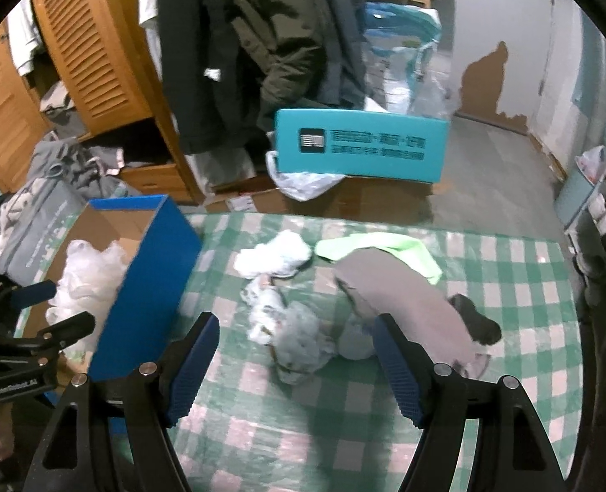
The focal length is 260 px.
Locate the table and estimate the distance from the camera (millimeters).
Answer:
[349, 440], 215 millimeters

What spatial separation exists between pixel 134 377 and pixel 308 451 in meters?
0.238

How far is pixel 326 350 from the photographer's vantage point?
26.4cm

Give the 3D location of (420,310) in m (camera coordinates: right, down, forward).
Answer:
(0.122, 0.066, 0.242)

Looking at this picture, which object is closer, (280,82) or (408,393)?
(408,393)

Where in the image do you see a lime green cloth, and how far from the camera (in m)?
[391,248], 0.304 m

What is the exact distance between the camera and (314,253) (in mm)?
347

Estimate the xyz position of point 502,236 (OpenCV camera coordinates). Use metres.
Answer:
(0.308, -0.016, 0.310)

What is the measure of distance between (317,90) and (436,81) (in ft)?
0.837

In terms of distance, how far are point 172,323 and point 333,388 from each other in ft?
0.735

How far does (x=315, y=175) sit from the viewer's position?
517mm

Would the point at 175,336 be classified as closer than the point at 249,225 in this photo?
Yes

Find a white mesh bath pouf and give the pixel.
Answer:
(85, 274)

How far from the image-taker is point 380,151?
0.466m

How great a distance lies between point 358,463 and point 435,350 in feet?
0.484

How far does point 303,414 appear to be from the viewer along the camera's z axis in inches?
9.42

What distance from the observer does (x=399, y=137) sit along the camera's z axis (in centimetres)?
44.2

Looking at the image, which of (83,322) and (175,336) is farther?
(175,336)

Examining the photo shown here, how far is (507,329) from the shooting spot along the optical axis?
0.835 ft

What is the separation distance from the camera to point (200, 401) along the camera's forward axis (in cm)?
24.0
